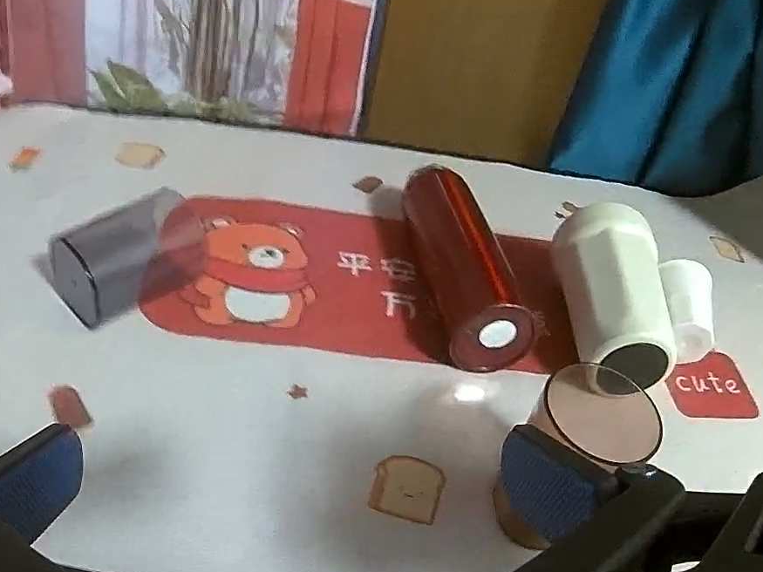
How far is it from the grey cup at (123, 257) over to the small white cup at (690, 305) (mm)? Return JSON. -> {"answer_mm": 427}
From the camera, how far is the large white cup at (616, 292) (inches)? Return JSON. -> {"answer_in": 16.5}
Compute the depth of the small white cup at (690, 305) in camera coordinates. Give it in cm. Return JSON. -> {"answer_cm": 44.8}
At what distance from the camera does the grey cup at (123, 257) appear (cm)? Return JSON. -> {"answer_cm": 41.1}
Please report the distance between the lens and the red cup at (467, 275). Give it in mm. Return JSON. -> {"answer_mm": 445}
